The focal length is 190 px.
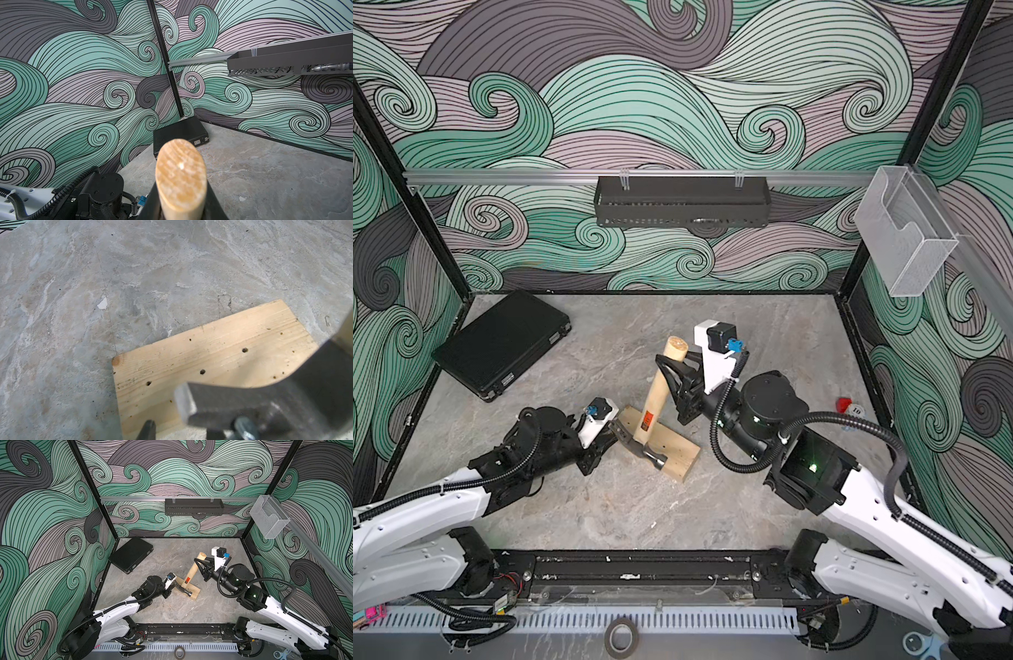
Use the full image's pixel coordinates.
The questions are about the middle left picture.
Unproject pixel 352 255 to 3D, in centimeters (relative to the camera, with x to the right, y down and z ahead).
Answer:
(28.7, -11.4, 30.1)

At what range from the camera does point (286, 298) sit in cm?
27.1

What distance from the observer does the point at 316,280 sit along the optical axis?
282mm

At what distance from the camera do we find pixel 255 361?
19.0 cm

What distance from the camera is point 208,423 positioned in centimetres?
6.5

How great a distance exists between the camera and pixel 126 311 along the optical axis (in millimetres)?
279

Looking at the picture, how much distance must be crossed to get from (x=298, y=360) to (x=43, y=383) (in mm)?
283

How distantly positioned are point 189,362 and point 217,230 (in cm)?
27.0

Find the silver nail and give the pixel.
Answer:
(245, 433)

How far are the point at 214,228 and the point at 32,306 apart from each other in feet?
1.09

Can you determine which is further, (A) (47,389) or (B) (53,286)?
(B) (53,286)

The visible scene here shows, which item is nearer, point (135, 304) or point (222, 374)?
point (222, 374)

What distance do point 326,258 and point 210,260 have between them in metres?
0.19

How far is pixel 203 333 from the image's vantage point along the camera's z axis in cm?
20.8

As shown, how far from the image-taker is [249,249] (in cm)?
32.4

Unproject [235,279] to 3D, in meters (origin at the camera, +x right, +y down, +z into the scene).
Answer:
(0.092, -0.075, 0.294)

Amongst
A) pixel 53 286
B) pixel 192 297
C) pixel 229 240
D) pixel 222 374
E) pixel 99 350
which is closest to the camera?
pixel 222 374

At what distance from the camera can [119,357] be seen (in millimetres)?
203
